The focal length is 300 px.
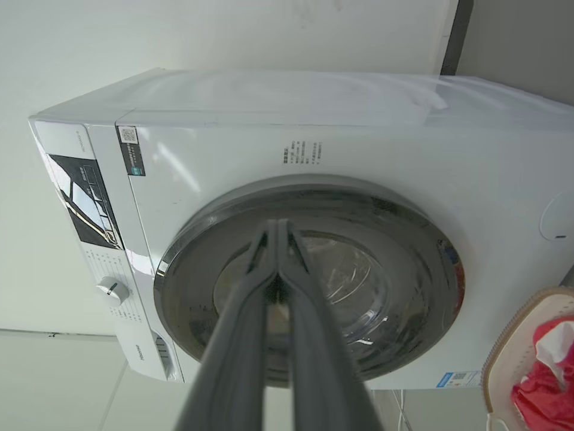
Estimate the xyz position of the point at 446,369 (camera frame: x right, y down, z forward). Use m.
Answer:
(0.346, 0.333, 0.652)

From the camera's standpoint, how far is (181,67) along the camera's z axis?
2.832 feet

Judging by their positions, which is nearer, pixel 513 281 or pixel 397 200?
pixel 397 200

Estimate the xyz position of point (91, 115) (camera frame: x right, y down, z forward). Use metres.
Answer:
(-0.248, -0.127, 0.359)

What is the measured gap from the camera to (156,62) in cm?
85.1

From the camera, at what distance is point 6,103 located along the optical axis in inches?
35.35

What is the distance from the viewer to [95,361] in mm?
1387

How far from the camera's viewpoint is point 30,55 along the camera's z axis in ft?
2.71

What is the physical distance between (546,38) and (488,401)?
0.70 meters

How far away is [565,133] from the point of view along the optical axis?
1.215 feet

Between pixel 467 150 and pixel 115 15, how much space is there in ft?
3.10

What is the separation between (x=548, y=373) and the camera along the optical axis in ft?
1.53

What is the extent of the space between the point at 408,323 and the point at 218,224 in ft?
1.20

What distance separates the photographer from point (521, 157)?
0.38 meters

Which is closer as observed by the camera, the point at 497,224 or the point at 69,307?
the point at 497,224

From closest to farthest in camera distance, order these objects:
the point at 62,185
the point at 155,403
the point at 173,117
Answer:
the point at 173,117
the point at 62,185
the point at 155,403

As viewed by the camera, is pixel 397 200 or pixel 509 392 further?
pixel 509 392

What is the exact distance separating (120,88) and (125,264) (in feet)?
1.03

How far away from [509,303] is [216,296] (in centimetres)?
51.5

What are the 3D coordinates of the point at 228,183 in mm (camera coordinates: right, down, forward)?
(-78, -42, 387)

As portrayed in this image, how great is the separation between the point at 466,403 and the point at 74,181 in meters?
1.06

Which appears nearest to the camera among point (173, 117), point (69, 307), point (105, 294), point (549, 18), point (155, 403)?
point (173, 117)

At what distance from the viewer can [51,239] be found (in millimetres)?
1195
